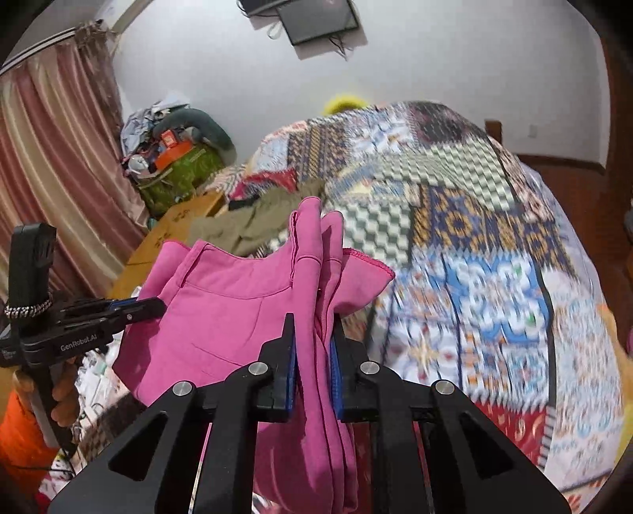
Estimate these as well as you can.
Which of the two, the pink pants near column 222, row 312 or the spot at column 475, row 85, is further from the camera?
the spot at column 475, row 85
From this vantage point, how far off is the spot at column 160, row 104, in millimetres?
approximately 1289 mm
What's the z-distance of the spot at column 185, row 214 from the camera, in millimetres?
approximately 831 mm
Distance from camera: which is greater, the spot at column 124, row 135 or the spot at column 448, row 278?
the spot at column 124, row 135
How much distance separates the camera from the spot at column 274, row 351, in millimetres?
approximately 88 mm
